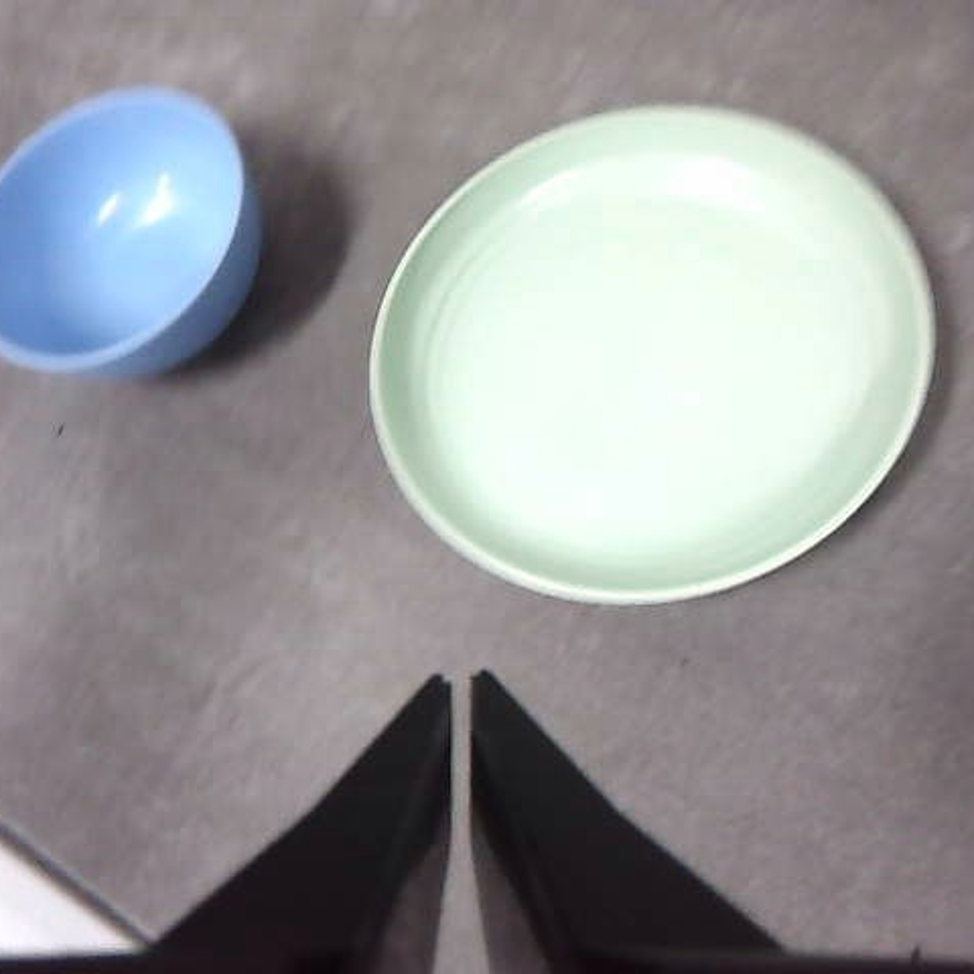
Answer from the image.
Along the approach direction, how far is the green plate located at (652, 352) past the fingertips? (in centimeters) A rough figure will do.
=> 24 centimeters
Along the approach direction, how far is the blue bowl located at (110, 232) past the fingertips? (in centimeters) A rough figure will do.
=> 34 centimeters
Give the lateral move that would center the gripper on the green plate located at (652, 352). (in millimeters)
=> right by 75 millimeters
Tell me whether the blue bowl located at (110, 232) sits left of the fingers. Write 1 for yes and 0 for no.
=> 1
